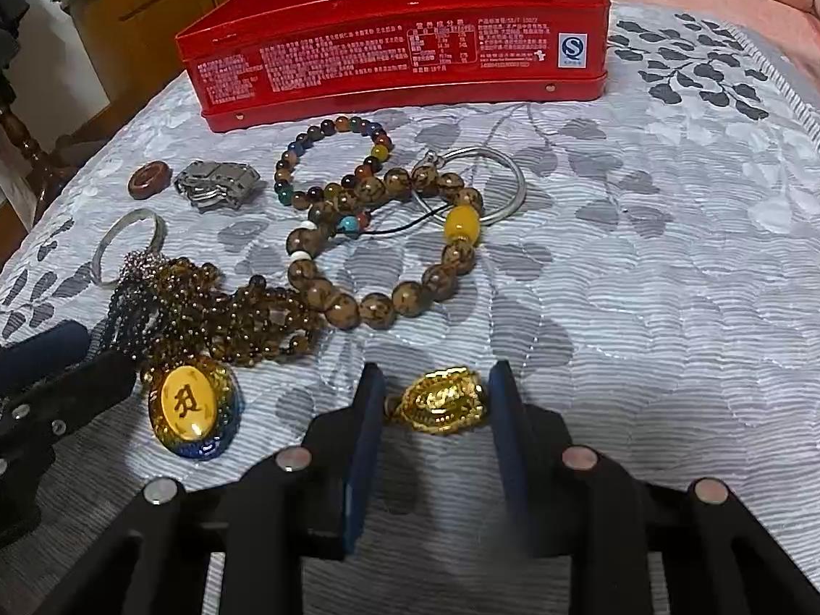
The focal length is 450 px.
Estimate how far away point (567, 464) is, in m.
0.071
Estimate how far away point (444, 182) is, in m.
0.172
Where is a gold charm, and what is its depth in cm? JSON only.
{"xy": [441, 403], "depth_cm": 11.6}
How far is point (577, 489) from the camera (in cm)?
6.7
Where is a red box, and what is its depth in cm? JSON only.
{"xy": [505, 14], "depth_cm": 18.7}
